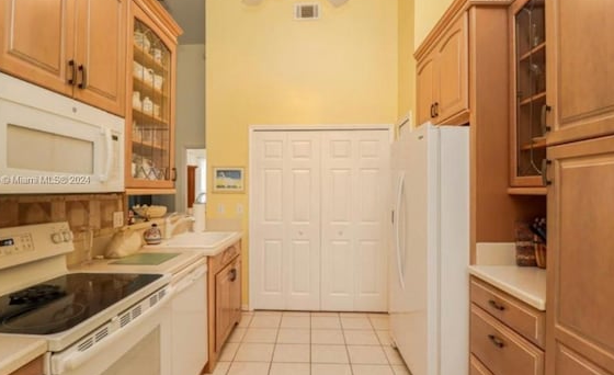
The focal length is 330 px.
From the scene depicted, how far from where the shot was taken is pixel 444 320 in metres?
1.96

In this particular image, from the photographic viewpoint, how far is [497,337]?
1651mm

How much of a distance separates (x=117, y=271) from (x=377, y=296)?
8.86 feet

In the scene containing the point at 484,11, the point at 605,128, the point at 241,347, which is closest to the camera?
the point at 605,128

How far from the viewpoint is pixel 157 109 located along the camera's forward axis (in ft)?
7.47

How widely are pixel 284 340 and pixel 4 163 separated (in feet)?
8.30

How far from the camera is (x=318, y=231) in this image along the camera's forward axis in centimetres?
369

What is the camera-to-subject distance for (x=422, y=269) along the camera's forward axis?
204 centimetres

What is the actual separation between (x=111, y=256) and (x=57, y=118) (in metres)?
1.12

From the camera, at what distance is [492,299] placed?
170 centimetres

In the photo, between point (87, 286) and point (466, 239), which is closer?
point (87, 286)

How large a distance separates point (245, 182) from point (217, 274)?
1369 mm

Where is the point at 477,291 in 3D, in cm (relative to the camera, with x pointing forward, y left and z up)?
(186, -94, -57)

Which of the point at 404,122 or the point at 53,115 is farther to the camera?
the point at 404,122

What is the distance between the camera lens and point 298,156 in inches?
145

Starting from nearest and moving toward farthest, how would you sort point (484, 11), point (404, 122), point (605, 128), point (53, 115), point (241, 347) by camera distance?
point (605, 128)
point (53, 115)
point (484, 11)
point (241, 347)
point (404, 122)

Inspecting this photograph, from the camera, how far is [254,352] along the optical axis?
2.76m

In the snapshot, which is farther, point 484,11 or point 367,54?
point 367,54

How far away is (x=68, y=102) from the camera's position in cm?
136

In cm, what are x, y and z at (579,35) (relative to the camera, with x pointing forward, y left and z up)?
(116, -94, 53)

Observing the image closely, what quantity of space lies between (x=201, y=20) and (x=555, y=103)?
4544 millimetres

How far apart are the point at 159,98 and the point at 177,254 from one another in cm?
110

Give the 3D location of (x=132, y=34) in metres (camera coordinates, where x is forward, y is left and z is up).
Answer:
(1.84, 1.00, 0.87)
